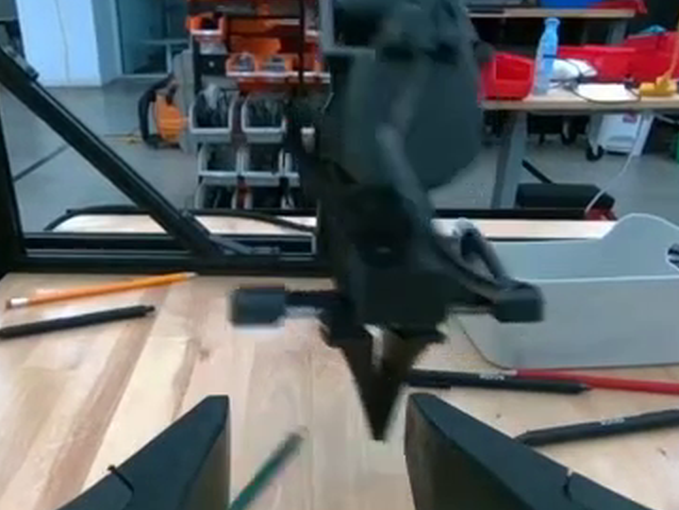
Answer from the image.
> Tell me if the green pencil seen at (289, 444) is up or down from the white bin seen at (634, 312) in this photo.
down
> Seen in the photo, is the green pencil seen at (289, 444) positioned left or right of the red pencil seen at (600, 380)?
left
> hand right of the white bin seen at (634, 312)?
no
